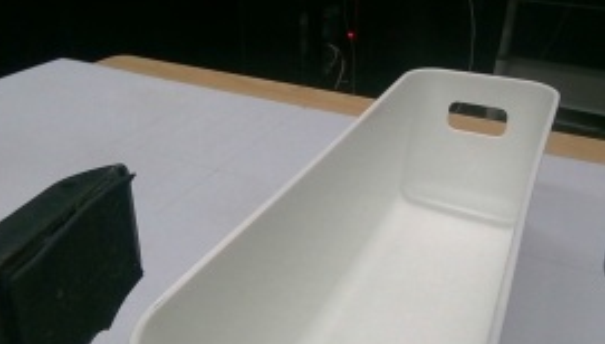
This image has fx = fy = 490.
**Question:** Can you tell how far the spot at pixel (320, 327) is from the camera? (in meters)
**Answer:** about 0.259 m

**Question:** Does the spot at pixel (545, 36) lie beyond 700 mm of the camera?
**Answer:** yep

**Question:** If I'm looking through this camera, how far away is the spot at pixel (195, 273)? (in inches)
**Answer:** about 6.6 in

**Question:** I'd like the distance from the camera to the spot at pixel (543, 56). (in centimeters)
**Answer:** about 162.9 cm

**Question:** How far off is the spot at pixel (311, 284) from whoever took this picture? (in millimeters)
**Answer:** about 250 mm

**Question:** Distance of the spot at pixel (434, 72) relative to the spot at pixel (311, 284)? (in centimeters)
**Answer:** about 17.5 cm

